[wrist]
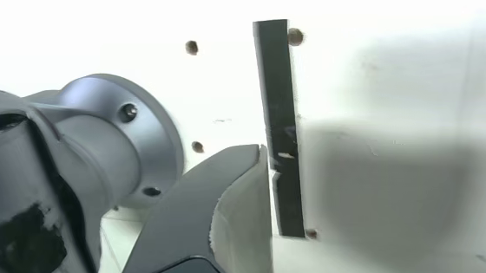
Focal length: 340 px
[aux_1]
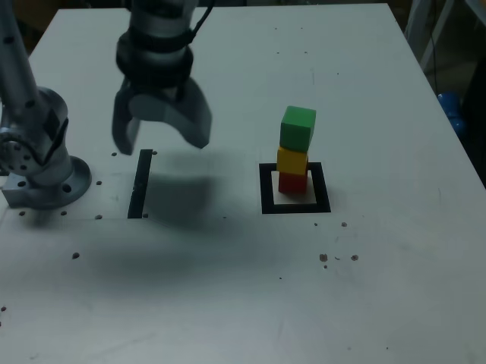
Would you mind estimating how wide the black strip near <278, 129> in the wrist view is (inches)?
0.8
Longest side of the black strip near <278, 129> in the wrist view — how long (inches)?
5.9
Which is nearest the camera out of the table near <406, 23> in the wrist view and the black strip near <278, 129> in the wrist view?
table
